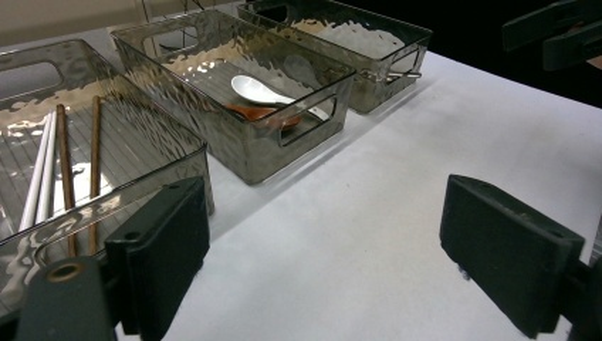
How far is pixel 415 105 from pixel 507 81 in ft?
0.680

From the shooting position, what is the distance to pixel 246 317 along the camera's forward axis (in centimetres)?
21.3

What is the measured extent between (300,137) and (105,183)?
0.191 m

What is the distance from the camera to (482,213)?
0.244ft

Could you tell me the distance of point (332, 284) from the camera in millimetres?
235

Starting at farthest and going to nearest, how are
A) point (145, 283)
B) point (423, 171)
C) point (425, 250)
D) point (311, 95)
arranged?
1. point (423, 171)
2. point (311, 95)
3. point (425, 250)
4. point (145, 283)

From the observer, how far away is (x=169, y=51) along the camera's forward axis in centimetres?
43.7

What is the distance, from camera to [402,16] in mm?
785

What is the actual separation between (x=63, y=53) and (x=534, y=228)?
0.440 metres

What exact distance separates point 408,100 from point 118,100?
1.233ft

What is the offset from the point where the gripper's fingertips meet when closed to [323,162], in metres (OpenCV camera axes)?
(0.015, -0.016, 0.222)

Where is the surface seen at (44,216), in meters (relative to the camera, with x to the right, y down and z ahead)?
(-0.212, 0.038, 0.253)

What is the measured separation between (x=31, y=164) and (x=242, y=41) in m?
0.295

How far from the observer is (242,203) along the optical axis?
28.7 centimetres

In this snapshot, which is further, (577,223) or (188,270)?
(577,223)

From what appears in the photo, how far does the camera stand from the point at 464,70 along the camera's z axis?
1.739ft

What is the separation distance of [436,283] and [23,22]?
1.690m

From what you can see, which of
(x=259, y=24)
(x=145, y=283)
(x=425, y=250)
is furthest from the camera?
(x=259, y=24)

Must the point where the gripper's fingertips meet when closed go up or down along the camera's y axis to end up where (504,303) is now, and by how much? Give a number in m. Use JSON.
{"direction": "down", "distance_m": 0.023}

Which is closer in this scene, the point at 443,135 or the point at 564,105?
the point at 443,135

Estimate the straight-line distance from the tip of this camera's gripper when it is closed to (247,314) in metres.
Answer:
0.146

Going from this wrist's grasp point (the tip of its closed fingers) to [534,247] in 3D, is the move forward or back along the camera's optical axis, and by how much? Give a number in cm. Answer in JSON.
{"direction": "back", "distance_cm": 5.2}

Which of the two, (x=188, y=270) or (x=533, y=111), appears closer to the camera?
(x=188, y=270)

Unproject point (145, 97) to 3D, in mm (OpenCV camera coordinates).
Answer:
(-142, -67, 280)

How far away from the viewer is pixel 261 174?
0.300m

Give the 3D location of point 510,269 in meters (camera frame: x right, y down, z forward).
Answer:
(0.046, 0.022, 0.067)

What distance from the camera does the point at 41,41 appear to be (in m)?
1.264
